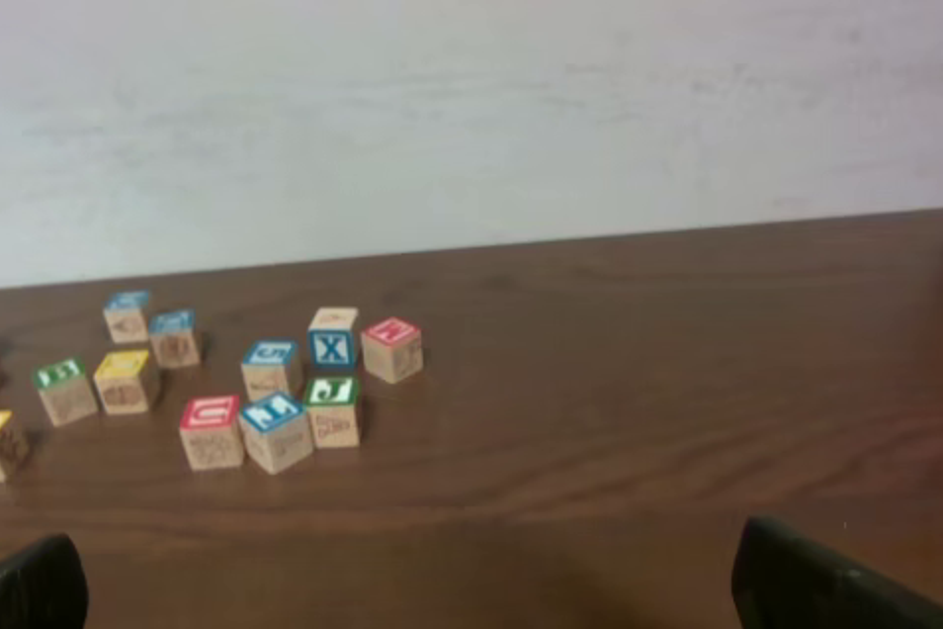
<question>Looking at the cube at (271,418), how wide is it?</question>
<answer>0.037 metres.</answer>
